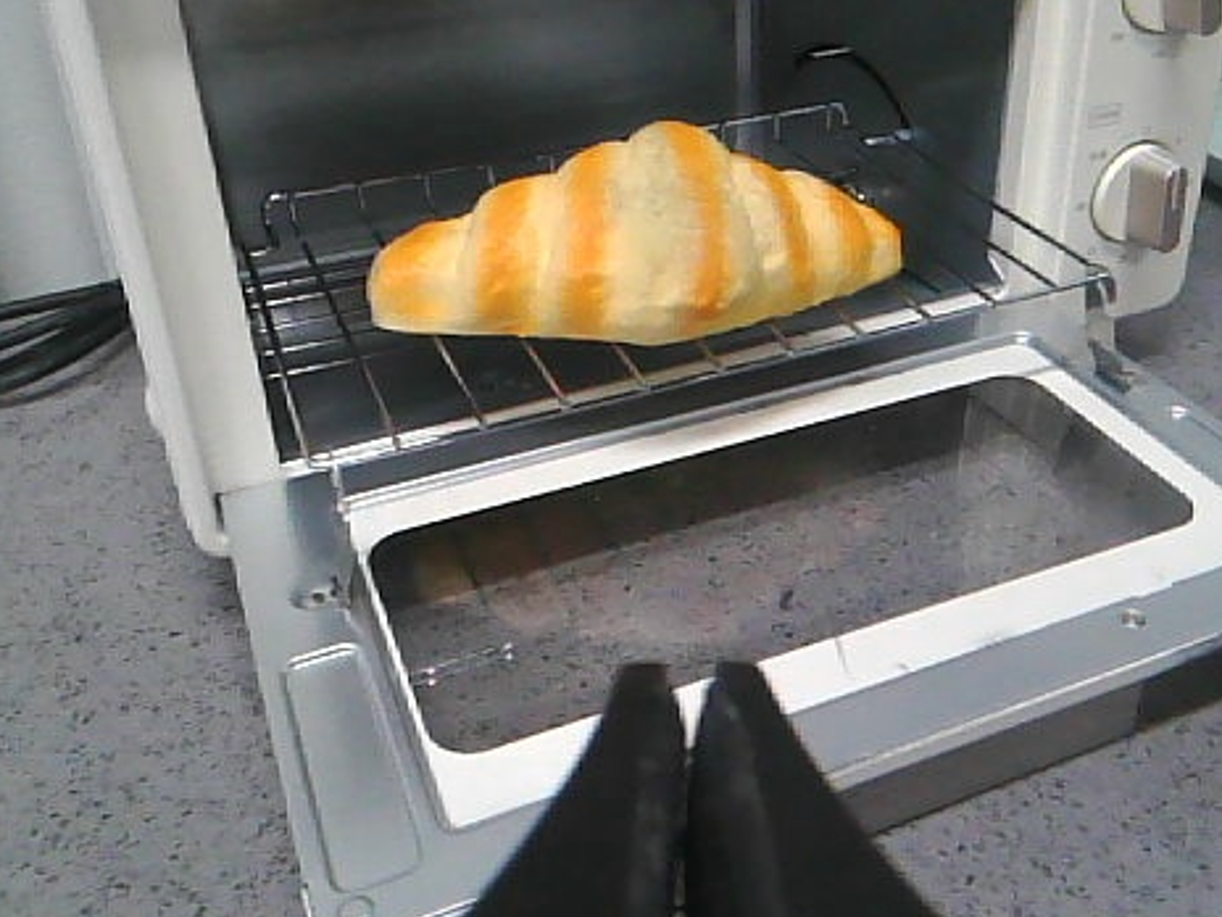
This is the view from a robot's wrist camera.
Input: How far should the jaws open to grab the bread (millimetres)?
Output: Looks like 59 millimetres.
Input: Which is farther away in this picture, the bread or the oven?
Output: The oven sits farther back.
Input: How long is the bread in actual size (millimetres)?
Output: It measures roughly 136 millimetres.
